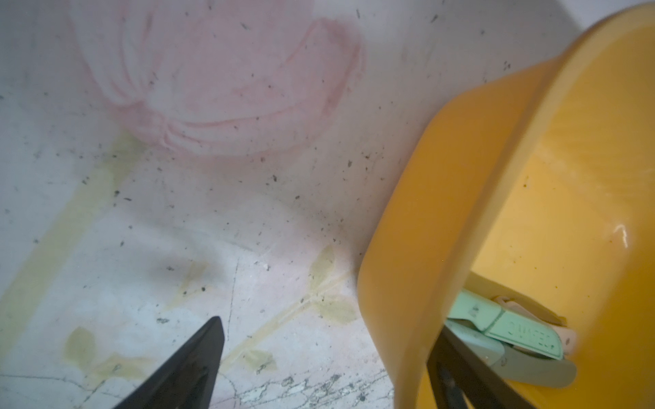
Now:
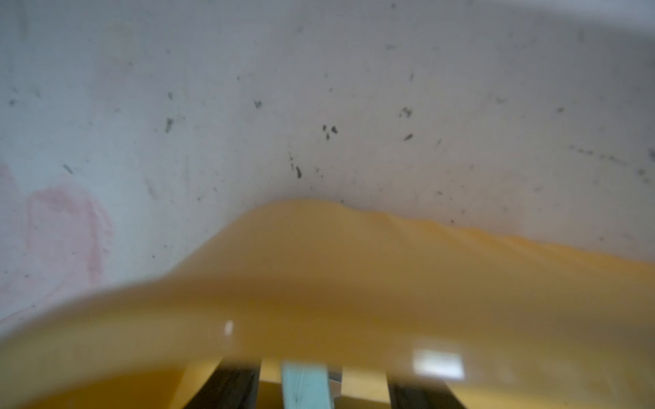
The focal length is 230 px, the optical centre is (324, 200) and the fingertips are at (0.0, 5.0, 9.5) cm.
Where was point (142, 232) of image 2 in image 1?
[382, 84]
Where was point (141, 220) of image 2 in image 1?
[385, 74]
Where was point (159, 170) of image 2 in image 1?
[415, 44]
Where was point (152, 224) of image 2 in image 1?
[391, 81]
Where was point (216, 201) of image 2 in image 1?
[437, 83]
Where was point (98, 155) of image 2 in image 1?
[383, 14]
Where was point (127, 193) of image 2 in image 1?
[387, 51]
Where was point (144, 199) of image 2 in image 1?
[396, 60]
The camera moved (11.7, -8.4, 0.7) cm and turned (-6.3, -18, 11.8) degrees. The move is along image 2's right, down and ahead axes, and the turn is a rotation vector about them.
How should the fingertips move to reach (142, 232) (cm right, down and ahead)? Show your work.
In image 1: (382, 84)
Lens distortion: small
With the camera's turn undone = (382, 84) rotated by (6.3, 18, -11.8) degrees = (441, 12)
Parallax in x = 441 − 142 = 299 px
Pixels from centre = 441 − 324 = 117 px
Depth = (focal length × move right − pixels from centre × move ahead) ÷ parallax = (230 × 11.7 − 117 × 0.7) ÷ 299 = (2691 − 81.9) ÷ 299 = 2609.1 ÷ 299 = 8.7 cm
Right of the camera = (x − centre x) × depth ÷ focal length = (142 − 324) × 8.7 ÷ 230 = -6.9 cm
Down from the camera = (y − centre y) × depth ÷ focal length = (232 − 200) × 8.7 ÷ 230 = 1.2 cm
Offset = (right, down, depth) − fingertips = (-6.9, 1.2, 8.7) − (0.0, 5.0, 9.5) = (-6.9, -3.8, -0.8) cm
Would closing now pinch that exact spot? no
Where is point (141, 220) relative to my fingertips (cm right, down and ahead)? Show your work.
In image 1: (385, 74)
Lens distortion: small
With the camera's turn undone = (385, 74) rotated by (6.3, 18, -11.8) degrees = (443, -2)
Parallax in x = 443 − 141 = 302 px
Pixels from centre = 443 − 324 = 119 px
Depth = (focal length × move right − pixels from centre × move ahead) ÷ parallax = (230 × 11.7 − 119 × 0.7) ÷ 302 = (2691 − 83.3) ÷ 302 = 2607.7 ÷ 302 = 8.6 cm
Right of the camera = (x − centre x) × depth ÷ focal length = (141 − 324) × 8.6 ÷ 230 = -6.8 cm
Down from the camera = (y − centre y) × depth ÷ focal length = (220 − 200) × 8.6 ÷ 230 = 0.7 cm
Offset = (right, down, depth) − fingertips = (-6.8, 0.7, 8.6) − (0.0, 5.0, 9.5) = (-6.8, -4.3, -0.9) cm
Would closing now pinch that exact spot? no
